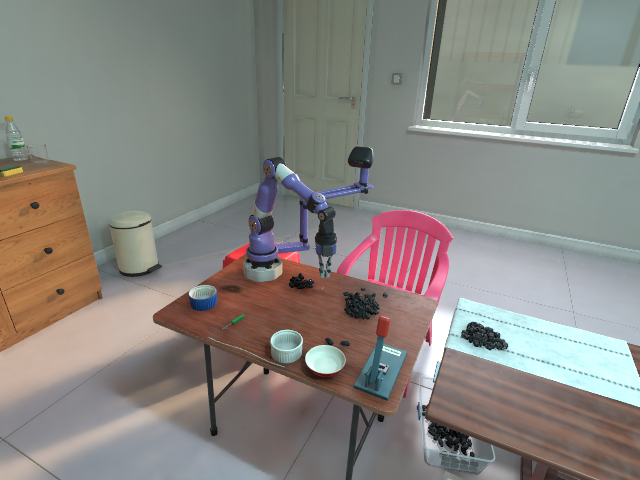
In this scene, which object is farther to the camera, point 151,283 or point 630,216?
point 630,216

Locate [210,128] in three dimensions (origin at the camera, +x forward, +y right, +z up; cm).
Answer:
(334.3, -94.8, 96.5)

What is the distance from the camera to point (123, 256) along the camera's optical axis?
245.1 cm

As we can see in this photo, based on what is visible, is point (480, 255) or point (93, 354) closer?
point (93, 354)

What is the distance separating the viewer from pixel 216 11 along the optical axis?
312.2cm

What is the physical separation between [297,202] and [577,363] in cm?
309.0

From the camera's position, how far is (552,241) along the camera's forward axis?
3110mm

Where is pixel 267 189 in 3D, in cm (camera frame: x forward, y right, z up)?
(129.6, -17.6, 16.9)

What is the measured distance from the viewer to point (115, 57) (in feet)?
8.020

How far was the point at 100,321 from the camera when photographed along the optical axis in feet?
6.842

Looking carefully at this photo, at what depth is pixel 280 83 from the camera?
3.658 metres

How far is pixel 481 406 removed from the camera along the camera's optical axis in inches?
36.30

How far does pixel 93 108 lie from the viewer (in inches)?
93.98

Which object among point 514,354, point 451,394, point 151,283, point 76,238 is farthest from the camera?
point 151,283

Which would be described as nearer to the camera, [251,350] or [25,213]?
[251,350]

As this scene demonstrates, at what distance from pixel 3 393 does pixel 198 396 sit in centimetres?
81.9

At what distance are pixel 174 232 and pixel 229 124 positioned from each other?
1.132 m

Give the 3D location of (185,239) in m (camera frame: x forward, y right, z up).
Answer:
(3.051, -1.063, 0.004)

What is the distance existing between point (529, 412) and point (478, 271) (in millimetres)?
1921

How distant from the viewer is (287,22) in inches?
135.04

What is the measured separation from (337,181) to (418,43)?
136.9cm

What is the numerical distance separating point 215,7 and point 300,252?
209.1cm

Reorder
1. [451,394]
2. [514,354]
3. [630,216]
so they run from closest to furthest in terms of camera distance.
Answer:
[451,394] → [514,354] → [630,216]
